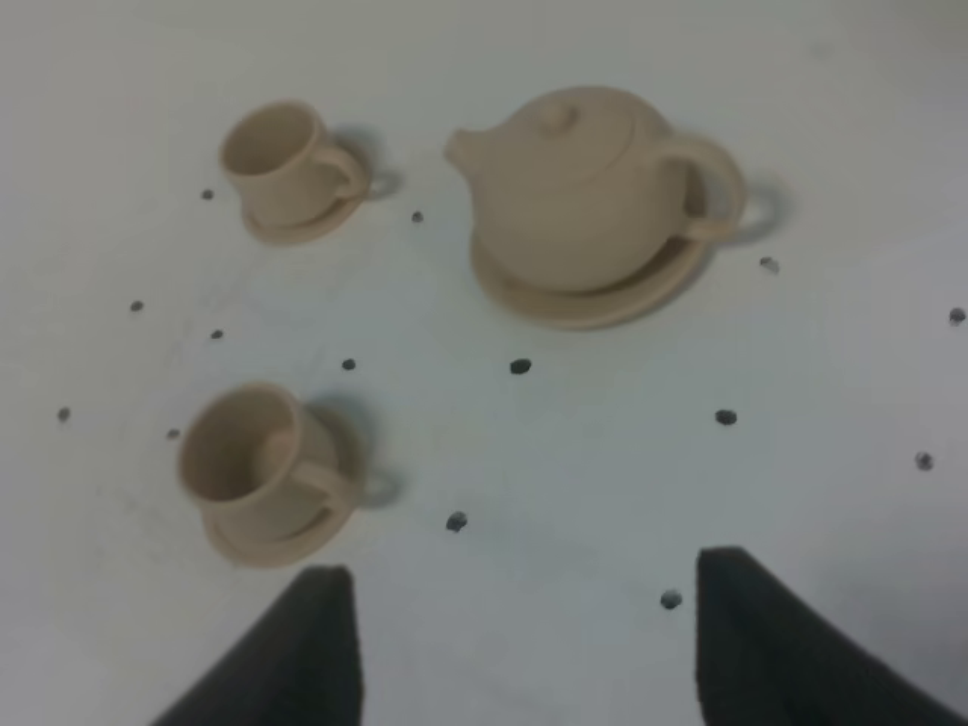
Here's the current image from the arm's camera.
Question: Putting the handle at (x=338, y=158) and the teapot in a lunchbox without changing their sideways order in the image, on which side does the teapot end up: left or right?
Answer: right

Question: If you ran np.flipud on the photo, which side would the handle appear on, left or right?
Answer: left

